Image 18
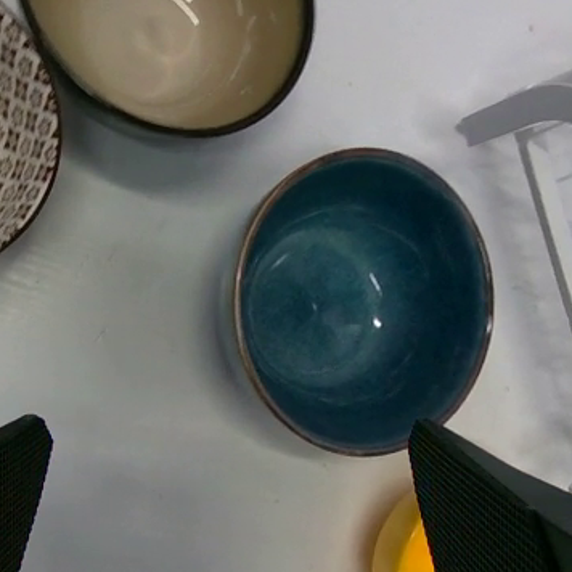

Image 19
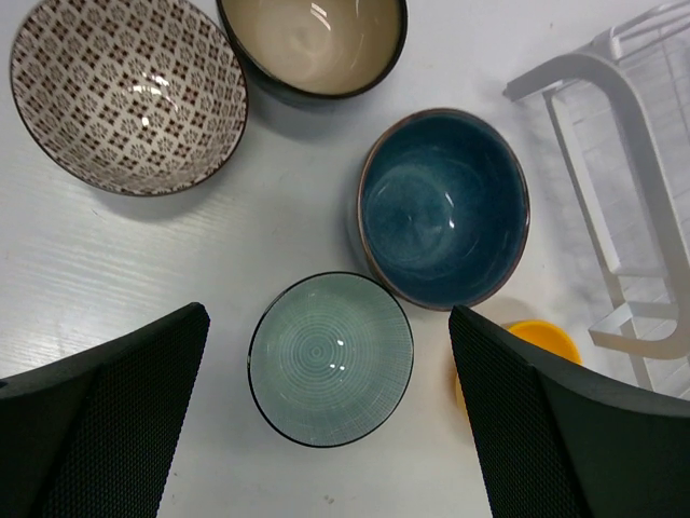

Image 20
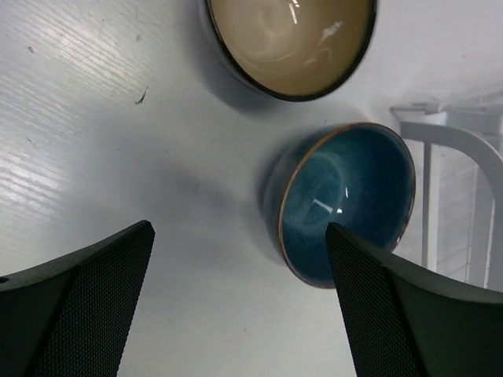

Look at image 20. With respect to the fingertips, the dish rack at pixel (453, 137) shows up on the right side of the frame.
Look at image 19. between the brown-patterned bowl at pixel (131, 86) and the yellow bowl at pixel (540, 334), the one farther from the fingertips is the yellow bowl.
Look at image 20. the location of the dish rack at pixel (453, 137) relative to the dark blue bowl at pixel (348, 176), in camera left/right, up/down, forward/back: 46mm to the right, 24mm up and 89mm back
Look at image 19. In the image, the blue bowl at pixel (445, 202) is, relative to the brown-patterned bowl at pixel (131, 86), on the right.
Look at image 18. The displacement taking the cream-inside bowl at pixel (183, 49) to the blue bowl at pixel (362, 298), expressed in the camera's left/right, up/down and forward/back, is 94mm to the right, 116mm down and 49mm forward.
